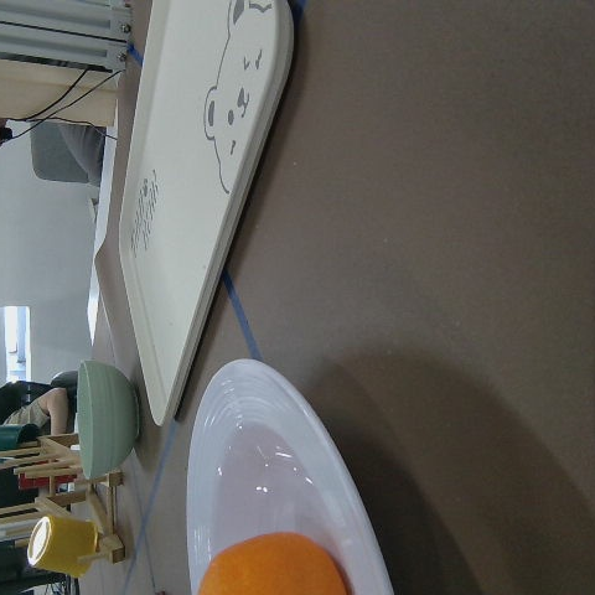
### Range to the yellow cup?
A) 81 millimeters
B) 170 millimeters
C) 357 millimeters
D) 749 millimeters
D) 749 millimeters

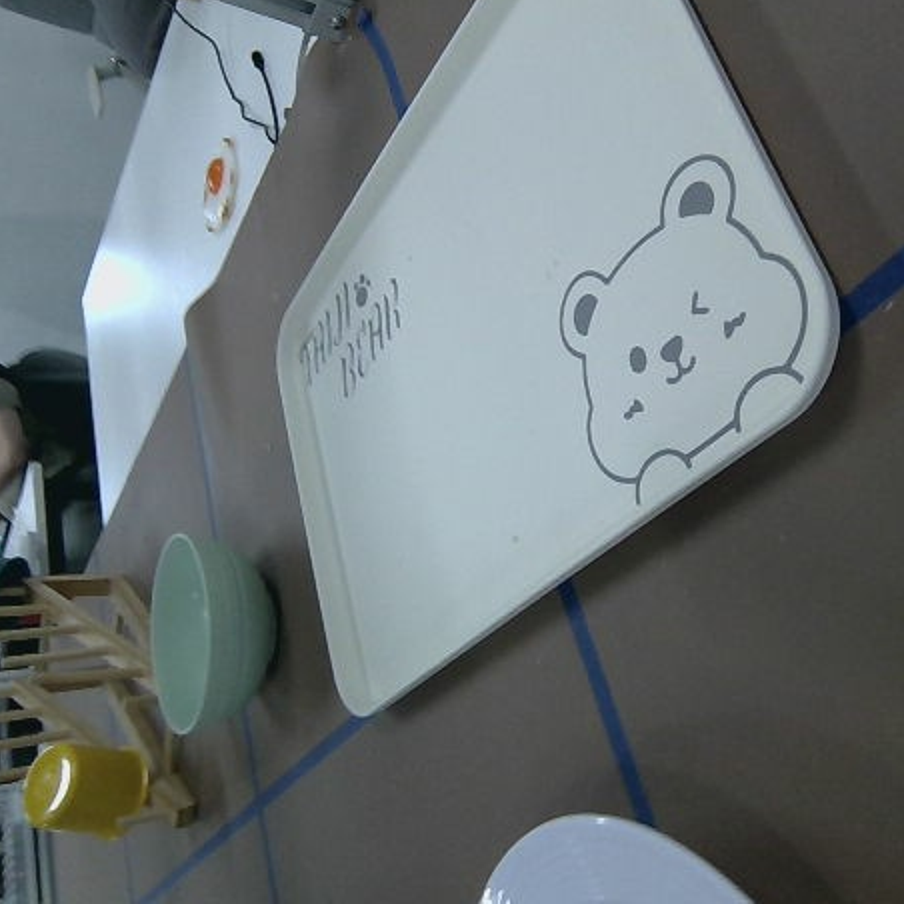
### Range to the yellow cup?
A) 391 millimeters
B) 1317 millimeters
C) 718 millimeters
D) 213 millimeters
C) 718 millimeters

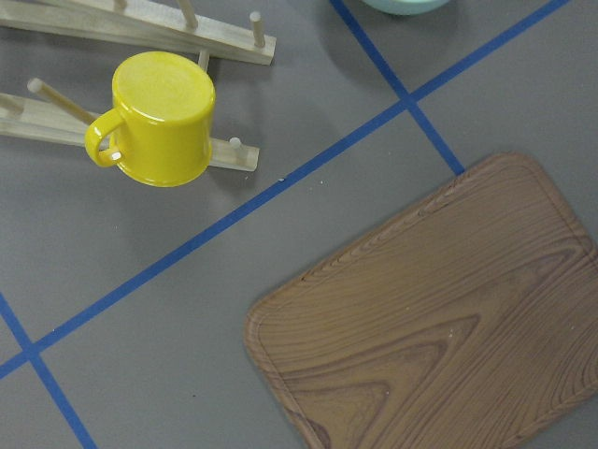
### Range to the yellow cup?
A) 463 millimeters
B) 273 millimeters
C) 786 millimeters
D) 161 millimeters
B) 273 millimeters

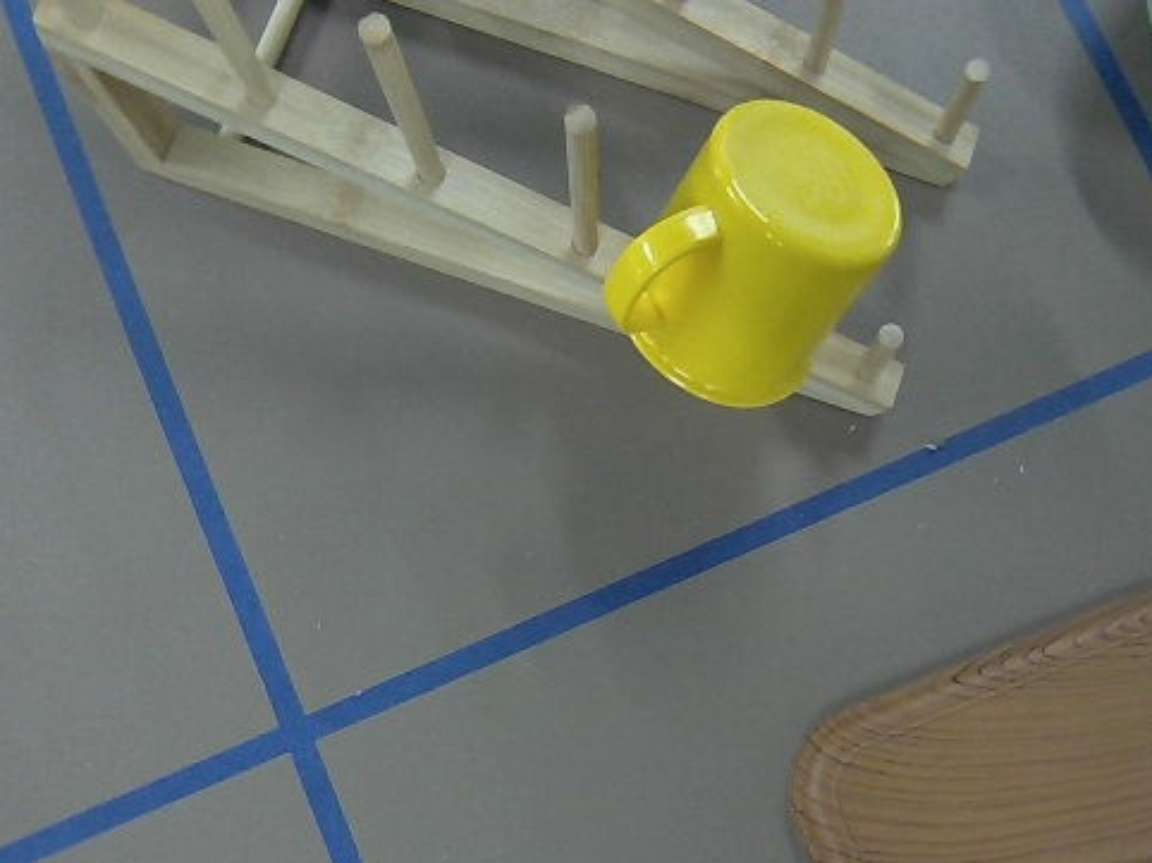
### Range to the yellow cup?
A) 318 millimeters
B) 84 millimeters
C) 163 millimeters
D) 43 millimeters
A) 318 millimeters

